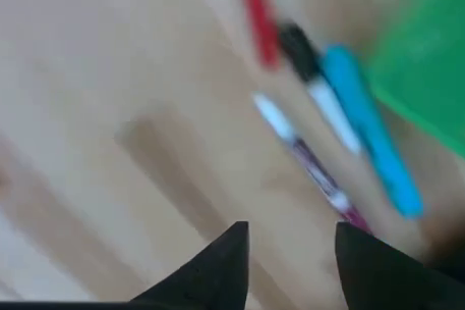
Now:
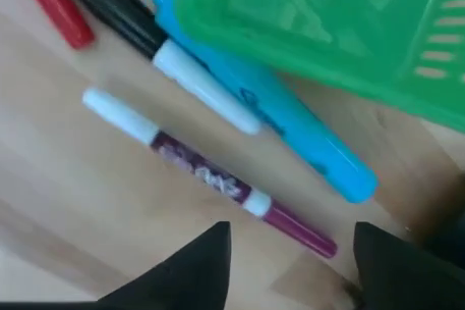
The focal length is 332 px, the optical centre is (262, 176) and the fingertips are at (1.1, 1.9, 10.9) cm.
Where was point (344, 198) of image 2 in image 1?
[398, 212]
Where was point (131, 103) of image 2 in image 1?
[283, 111]
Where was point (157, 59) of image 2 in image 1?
[313, 90]
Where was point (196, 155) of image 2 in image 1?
[314, 157]
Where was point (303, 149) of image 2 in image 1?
[383, 171]
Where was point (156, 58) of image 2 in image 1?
[312, 89]
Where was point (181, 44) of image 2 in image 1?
[335, 88]
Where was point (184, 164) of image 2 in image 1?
[305, 161]
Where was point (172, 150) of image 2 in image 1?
[301, 150]
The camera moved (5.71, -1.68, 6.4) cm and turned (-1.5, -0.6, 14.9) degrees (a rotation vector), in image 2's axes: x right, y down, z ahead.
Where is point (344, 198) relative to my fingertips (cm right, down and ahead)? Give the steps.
Same point in image 1: (398, 212)
Lens distortion: small
Without the rotation = (398, 212) rotated by (1.5, 0.6, -14.9) degrees = (405, 167)
Parallax in x = 405 − 344 = 61 px
Pixels from centre = 405 − 262 = 143 px
Depth = (focal length × move right − pixels from centre × move ahead) / parallax = (332 × 5.71 − 143 × 6.4) / 61 = (1895.72 − 915.2) / 61 = 980.52 / 61 = 16.1 cm
Right of the camera = (x − centre x) × depth / focal length = (344 − 262) × 16.1 / 332 = 4.0 cm
Down from the camera = (y − centre y) × depth / focal length = (198 − 176) × 16.1 / 332 = 1.1 cm
From the fingertips = (right, down, depth) − fingertips = (4.0, 1.1, 16.1) − (1.1, 1.9, 10.9) = (2.9, -0.8, 5.2) cm
Would the fingertips close on that exact spot? no
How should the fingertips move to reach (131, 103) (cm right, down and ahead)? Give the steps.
Same point in image 1: (283, 111)
Lens distortion: small
Without the rotation = (283, 111) rotated by (1.5, 0.6, -14.9) degrees = (268, 98)
Parallax in x = 268 − 131 = 137 px
Pixels from centre = 268 − 262 = 6 px
Depth = (focal length × move right − pixels from centre × move ahead) / parallax = (332 × 5.71 − 6 × 6.4) / 137 = (1895.72 − 38.4) / 137 = 1857.32 / 137 = 13.6 cm
Right of the camera = (x − centre x) × depth / focal length = (131 − 262) × 13.6 / 332 = -5.4 cm
Down from the camera = (y − centre y) × depth / focal length = (103 − 176) × 13.6 / 332 = -3.0 cm
From the fingertips = (right, down, depth) − fingertips = (-5.4, -3.0, 13.6) − (1.1, 1.9, 10.9) = (-6.5, -4.9, 2.7) cm
Would the fingertips close on that exact spot? no
